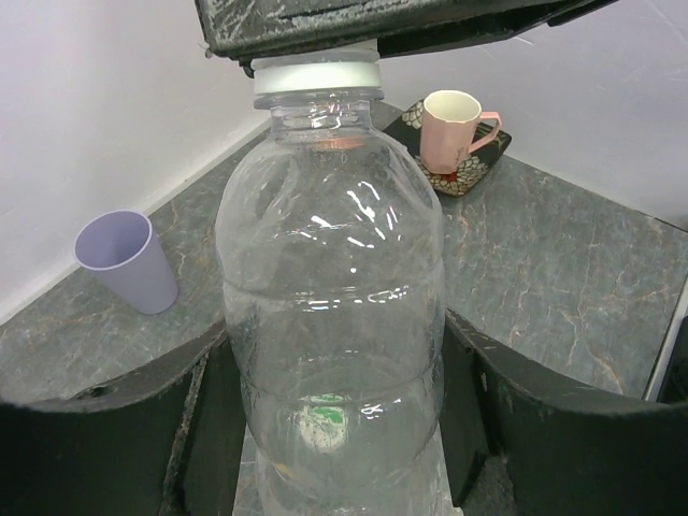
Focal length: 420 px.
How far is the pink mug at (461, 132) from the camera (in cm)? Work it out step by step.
Actual size ≈ 10.6 cm
Edge pixels: (461, 91), (461, 162)
Apparent size = 162 - 91 = 71 px
Distance from the camera = focal length · actual size / apparent size = 420 · 10.6 / 71 = 62.7 cm
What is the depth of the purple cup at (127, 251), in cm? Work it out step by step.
Actual size ≈ 13.5 cm
Edge pixels: (90, 222), (177, 292)
Apparent size = √((177 - 90)² + (292 - 222)²) = 112 px
Distance from the camera = focal length · actual size / apparent size = 420 · 13.5 / 112 = 50.6 cm
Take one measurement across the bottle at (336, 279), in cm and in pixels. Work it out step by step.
Actual size ≈ 5.4 cm
Edge pixels: (224, 279), (443, 279)
Apparent size = 443 - 224 = 219 px
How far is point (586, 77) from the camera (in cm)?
62.1
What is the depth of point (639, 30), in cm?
54.7
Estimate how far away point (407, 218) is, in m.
0.094
